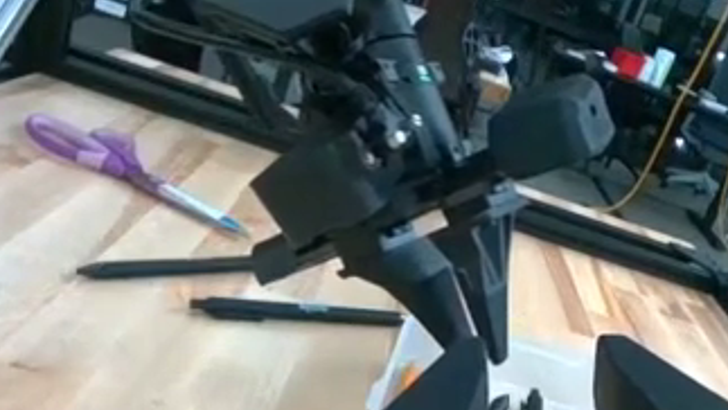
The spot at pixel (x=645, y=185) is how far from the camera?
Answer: 427.6 cm.
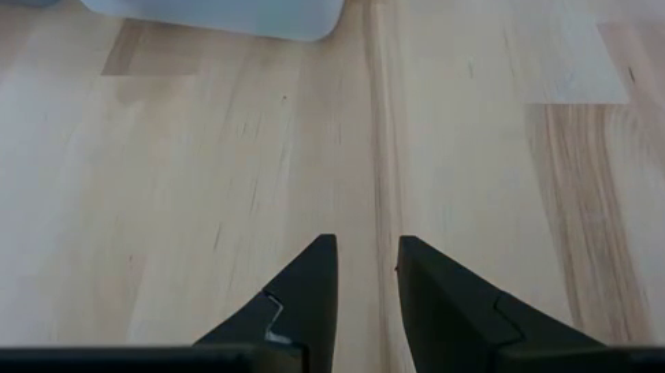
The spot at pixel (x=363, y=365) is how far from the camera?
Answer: 15.2 cm.
